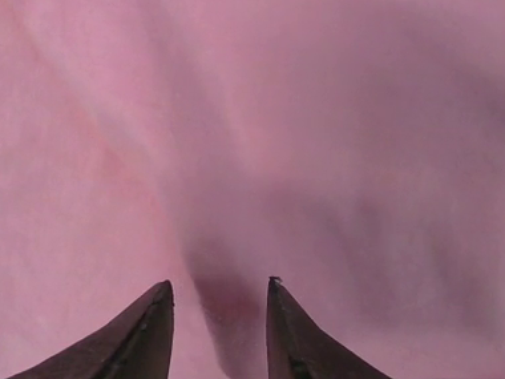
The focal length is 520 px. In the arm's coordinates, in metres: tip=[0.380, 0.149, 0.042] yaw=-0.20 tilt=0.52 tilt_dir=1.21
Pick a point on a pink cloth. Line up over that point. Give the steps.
Pink cloth: pixel (387, 113)
Going straight down, the gripper lands at: (214, 259)
Offset right in the image: about 0.056 m
Offset up in the image: about 0.047 m
Image right, in the arm's axes = (cos(yaw), sin(yaw)) = (cos(-0.20), sin(-0.20)) = (0.980, -0.199)
Image up, in the arm's axes = (-sin(yaw), cos(yaw)) = (0.199, 0.980)
Move = offset right * image right + offset up * image up = 0.056 * (0.980, -0.199) + 0.047 * (0.199, 0.980) = (0.064, 0.035) m
Target = tip + move = (0.380, 0.149) + (0.064, 0.035) = (0.444, 0.184) m
Length of the move = sqrt(0.064^2 + 0.035^2) = 0.073 m
Lined up before the move (within 0.02 m)? 0.073 >= 0.02, so no
